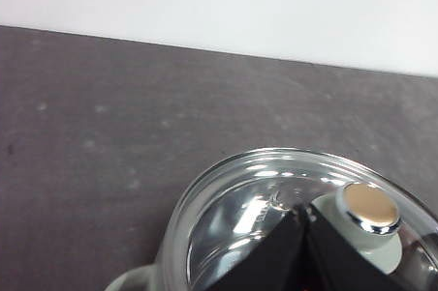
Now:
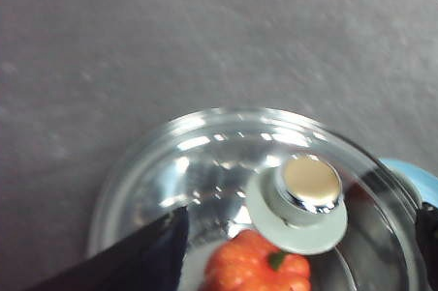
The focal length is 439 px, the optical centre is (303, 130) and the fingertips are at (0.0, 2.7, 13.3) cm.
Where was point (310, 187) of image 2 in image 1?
[368, 210]
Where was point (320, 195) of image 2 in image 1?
[377, 219]
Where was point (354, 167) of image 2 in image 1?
[412, 223]
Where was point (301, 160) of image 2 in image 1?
[362, 185]
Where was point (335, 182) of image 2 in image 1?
[393, 210]
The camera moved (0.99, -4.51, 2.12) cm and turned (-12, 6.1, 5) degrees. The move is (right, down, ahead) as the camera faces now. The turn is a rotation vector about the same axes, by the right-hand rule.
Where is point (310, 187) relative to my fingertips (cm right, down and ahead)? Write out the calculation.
Match in image 1: (368, 210)
Lens distortion: small
Corrected for the turn = (368, 210) rotated by (12, -6.1, -5) degrees = (323, 113)
Parallax in y = 113 - 187 = -74 px
Pixels from centre = 113 - 130 = -17 px
Depth = (focal length * move down - pixels from centre * move ahead) / parallax = (439 * (-4.51) - (-17) * 2.12) / (-74) = (-1979.89 - (-36.04)) / (-74) = -1943.85 / (-74) = 26.3 cm
Right of the camera = (x - centre x) * depth / focal length = (310 - 303) * 26.3 / 439 = 0.4 cm
Down from the camera = (y - centre y) * depth / focal length = (187 - 130) * 26.3 / 439 = 3.4 cm
From the fingertips = (right, down, depth) - fingertips = (0.4, 3.4, 26.3) - (0.0, 2.7, 13.3) = (0.4, 0.7, 13.0) cm
Between the fingers? no
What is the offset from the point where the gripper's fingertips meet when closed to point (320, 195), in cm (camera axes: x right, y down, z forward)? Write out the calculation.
Match in image 1: (377, 219)
Lens distortion: small
Corrected for the turn = (377, 219) rotated by (12, -6.1, -5) degrees = (332, 121)
Parallax in y = 121 - 195 = -74 px
Pixels from centre = 121 - 130 = -9 px
Depth = (focal length * move down - pixels from centre * move ahead) / parallax = (439 * (-4.51) - (-9) * 2.12) / (-74) = (-1979.89 - (-19.08)) / (-74) = -1960.81 / (-74) = 26.5 cm
Right of the camera = (x - centre x) * depth / focal length = (320 - 303) * 26.5 / 439 = 1.0 cm
Down from the camera = (y - centre y) * depth / focal length = (195 - 130) * 26.5 / 439 = 3.9 cm
From the fingertips = (right, down, depth) - fingertips = (1.0, 3.9, 26.5) - (0.0, 2.7, 13.3) = (1.0, 1.2, 13.2) cm
Between the fingers? no
